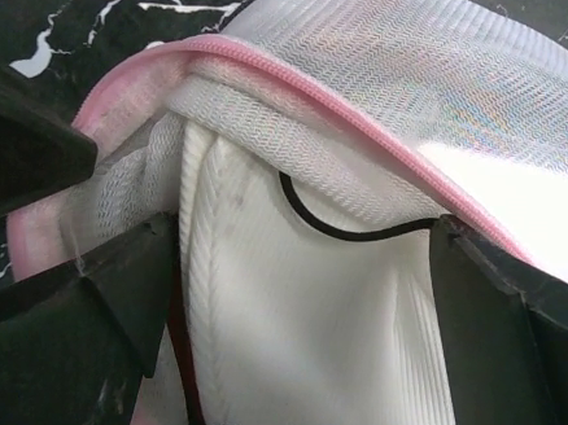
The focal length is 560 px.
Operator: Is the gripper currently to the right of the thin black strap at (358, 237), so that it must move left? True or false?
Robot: False.
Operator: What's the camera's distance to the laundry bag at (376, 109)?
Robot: 13.7 cm.
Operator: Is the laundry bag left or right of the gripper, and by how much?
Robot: Right 1.9 cm.
